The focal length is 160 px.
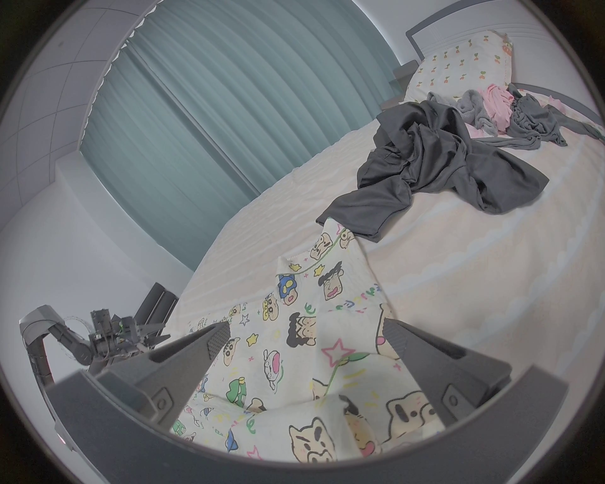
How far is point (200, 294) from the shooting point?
0.546 m

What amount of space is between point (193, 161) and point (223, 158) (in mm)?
323

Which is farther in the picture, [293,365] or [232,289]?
[232,289]

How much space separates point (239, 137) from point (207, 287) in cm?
121.2

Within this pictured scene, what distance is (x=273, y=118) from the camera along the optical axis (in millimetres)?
1078

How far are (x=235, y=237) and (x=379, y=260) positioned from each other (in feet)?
2.393

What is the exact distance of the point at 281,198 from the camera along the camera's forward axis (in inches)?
28.46

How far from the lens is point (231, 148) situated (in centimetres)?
120.8

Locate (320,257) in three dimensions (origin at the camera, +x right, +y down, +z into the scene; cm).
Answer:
(3.2, 2.5, 27.1)

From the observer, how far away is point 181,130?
1058 mm

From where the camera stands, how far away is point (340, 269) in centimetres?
20.7

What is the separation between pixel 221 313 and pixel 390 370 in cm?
36.8

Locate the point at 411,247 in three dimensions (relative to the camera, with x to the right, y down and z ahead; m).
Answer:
(0.134, 0.006, 0.176)

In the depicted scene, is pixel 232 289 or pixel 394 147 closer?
pixel 394 147

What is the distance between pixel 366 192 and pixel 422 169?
0.097 metres

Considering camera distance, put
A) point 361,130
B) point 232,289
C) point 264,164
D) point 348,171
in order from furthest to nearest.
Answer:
point 264,164 → point 361,130 → point 348,171 → point 232,289

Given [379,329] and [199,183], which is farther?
[199,183]

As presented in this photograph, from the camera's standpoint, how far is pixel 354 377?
10.0 cm

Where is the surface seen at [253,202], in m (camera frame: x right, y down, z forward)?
(-0.361, -0.296, 1.166)

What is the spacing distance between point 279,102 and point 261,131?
268mm

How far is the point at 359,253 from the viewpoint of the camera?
0.205 metres

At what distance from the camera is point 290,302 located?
9.40 inches

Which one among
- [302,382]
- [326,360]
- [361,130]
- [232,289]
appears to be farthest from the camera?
[361,130]
